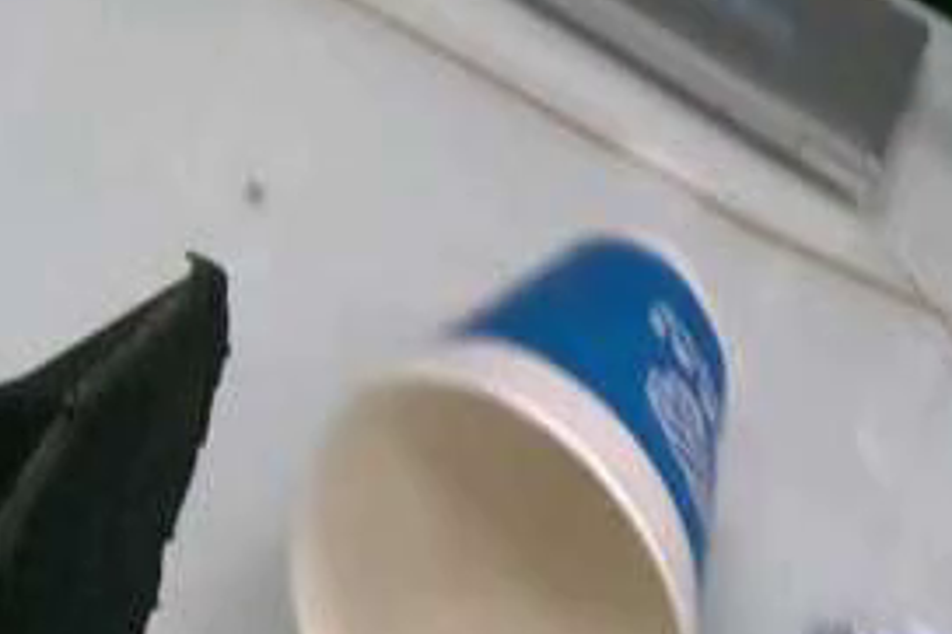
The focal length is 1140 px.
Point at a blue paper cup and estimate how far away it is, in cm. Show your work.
Location: (509, 506)
Endpoints: (297, 530), (701, 566)
Size in pixels = √((701 - 297)² + (566 - 530)²) = 406 px
True size ≈ 8.3 cm
Depth = focal length · true size / size in pixels = 1140 · 8.3 / 406 = 23.3 cm
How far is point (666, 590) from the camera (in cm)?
21.9
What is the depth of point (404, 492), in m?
0.230
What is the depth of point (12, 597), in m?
0.078
